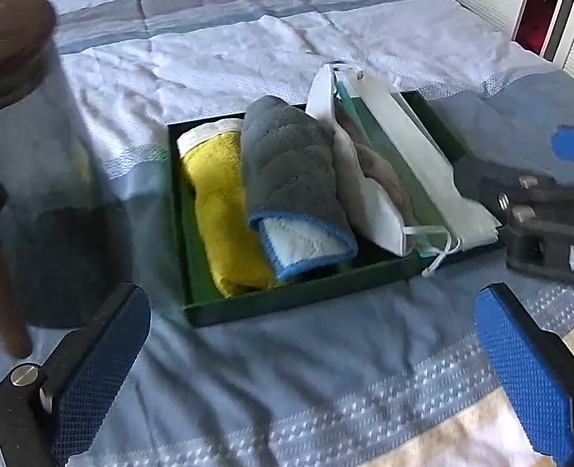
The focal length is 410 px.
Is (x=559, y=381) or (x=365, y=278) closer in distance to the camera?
(x=559, y=381)

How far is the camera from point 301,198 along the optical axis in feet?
0.97

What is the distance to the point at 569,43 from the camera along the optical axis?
3.427ft

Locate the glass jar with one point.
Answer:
(12, 151)

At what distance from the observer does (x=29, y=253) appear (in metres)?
0.21

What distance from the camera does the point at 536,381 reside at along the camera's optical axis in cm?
7.4

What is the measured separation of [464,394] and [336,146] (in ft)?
0.74

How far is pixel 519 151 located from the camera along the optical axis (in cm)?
43.2

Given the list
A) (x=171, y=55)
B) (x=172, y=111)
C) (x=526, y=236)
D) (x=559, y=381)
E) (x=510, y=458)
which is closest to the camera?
(x=559, y=381)

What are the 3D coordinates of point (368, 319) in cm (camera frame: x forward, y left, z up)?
(30.7, -6.0, -6.6)

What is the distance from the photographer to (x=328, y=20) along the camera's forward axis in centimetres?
63.7

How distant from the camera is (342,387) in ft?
0.90

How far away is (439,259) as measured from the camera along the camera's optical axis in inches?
11.90

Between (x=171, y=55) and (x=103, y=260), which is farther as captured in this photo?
(x=171, y=55)

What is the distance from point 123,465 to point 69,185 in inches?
7.22

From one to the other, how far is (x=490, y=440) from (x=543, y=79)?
0.55 metres

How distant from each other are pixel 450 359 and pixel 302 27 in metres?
0.55

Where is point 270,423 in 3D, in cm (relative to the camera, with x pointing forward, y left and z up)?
(25.7, 1.2, -12.7)
